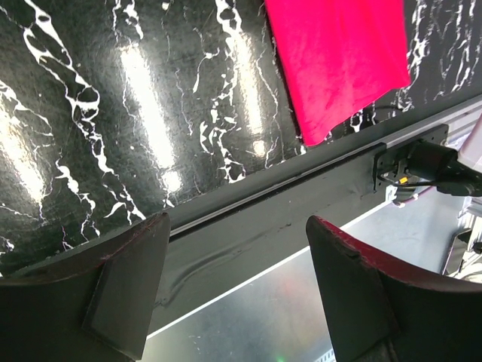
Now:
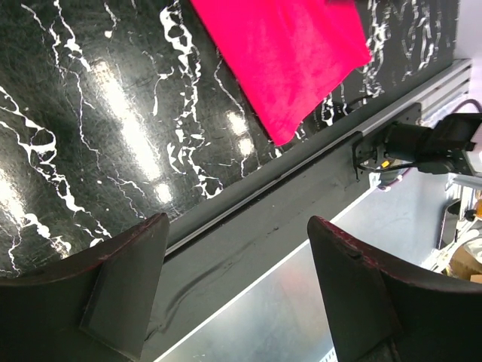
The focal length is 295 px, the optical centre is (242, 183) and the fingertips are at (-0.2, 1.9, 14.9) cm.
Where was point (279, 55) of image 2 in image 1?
[327, 59]
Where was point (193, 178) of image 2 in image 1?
[219, 160]
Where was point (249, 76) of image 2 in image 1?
[296, 73]
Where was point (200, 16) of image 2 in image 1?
[264, 6]
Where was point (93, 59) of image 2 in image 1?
[146, 28]
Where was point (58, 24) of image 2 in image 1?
out of view
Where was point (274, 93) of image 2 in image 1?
[315, 94]
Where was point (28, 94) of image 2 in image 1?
[83, 51]
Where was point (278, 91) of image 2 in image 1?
[319, 93]
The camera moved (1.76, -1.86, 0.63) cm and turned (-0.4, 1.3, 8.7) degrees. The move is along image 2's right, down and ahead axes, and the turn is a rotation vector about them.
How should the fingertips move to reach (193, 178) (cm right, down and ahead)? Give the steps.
In image 1: (219, 160)
Lens distortion: small
Corrected for the turn = (219, 160) rotated by (0.4, -1.3, -8.7) degrees = (209, 162)
Shift in x = 209 - 193 = 16 px
Pixels from centre = 209 - 242 = -33 px
Depth = (focal length × move right - pixels from centre × move ahead) / shift = (295 × 1.76 - (-33) × 0.63) / 16 = (519.2 - (-20.79)) / 16 = 539.99 / 16 = 33.7 cm
Right of the camera = (x - centre x) × depth / focal length = (193 - 242) × 33.7 / 295 = -5.6 cm
Down from the camera = (y - centre y) × depth / focal length = (178 - 183) × 33.7 / 295 = -0.6 cm
Offset = (right, down, depth) - fingertips = (-5.6, -0.6, 33.7) - (-0.2, 1.9, 14.9) = (-5.4, -2.5, 18.8) cm
If I closed now, would that point be between the fingertips? no
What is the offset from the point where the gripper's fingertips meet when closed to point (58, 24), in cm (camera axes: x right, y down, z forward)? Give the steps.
In image 1: out of view, so can't triangulate
Depth by eye ≈ 23.1 cm
Right of the camera ≈ -14.6 cm
Down from the camera ≈ -12.7 cm
Offset = (right, down, depth) - fingertips = (-14.6, -12.7, 23.1) - (-0.2, 1.9, 14.9) = (-14.4, -14.6, 8.2) cm
If I closed now, would that point be between the fingertips? no
